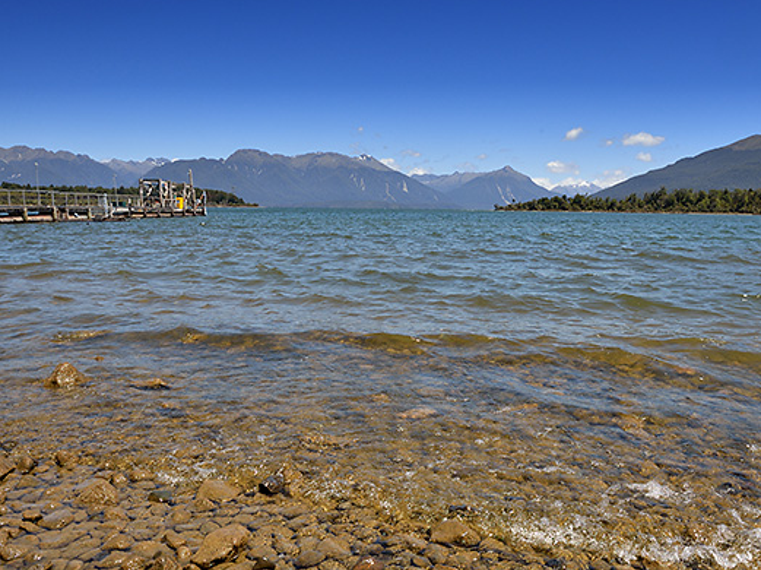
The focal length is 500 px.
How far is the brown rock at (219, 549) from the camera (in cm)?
332.2
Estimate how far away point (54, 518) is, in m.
3.63
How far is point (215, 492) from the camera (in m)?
4.07
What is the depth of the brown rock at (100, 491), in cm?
390.0
